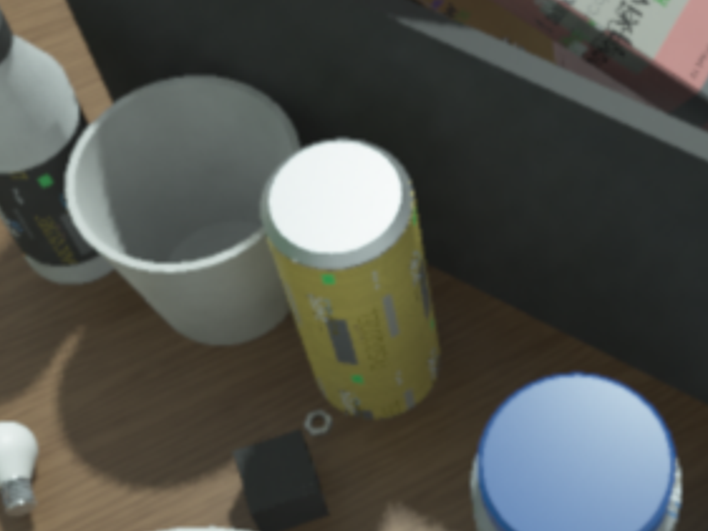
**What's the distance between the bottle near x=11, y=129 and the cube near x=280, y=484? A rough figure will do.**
It's about 0.17 m.

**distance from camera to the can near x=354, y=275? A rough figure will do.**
0.50 m.

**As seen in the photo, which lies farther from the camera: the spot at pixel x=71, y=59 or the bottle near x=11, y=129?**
It would be the spot at pixel x=71, y=59.

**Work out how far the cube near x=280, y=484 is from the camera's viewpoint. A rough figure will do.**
Close to 0.56 m.

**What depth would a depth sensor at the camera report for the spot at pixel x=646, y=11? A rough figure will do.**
Its depth is about 0.47 m.

